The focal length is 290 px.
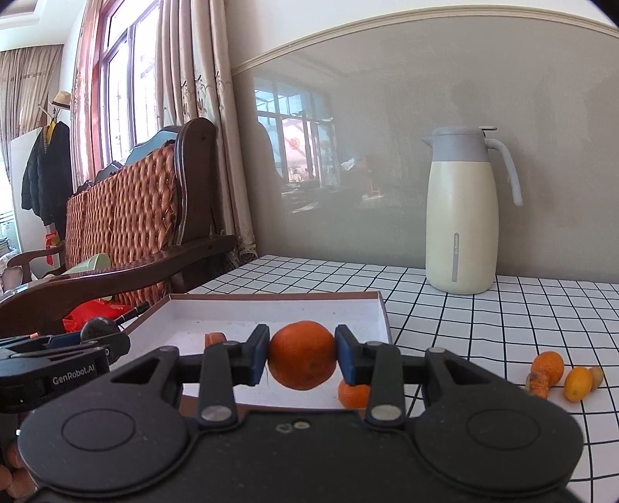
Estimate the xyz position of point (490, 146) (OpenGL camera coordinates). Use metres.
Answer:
(0.296, 0.186, -0.360)

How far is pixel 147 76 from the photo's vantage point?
3.752ft

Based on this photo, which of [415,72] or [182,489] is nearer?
[182,489]

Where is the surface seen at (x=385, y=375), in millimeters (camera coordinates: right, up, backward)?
(23, -31, -74)

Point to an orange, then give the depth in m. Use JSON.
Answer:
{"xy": [302, 354], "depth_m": 0.116}

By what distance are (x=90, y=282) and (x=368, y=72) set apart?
708 millimetres

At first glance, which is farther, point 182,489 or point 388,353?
point 388,353

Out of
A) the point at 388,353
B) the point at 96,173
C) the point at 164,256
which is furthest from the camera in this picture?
the point at 96,173

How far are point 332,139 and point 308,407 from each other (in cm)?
56.3

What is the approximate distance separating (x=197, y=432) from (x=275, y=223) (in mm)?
746

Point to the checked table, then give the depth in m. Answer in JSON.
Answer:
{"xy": [483, 321], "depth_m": 0.343}

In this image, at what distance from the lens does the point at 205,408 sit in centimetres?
5.8

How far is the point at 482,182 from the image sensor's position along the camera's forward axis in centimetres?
37.2

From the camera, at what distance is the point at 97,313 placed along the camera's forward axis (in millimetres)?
688

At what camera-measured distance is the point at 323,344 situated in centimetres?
11.9

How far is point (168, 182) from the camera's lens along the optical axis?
0.686 meters

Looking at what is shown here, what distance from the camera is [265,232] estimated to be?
80.7 centimetres

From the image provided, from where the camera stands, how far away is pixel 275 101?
0.664 meters

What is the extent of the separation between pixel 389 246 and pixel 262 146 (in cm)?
42.4

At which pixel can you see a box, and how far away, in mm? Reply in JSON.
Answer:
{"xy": [381, 305], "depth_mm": 345}

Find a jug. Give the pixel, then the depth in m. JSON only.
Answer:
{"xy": [462, 216], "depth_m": 0.393}
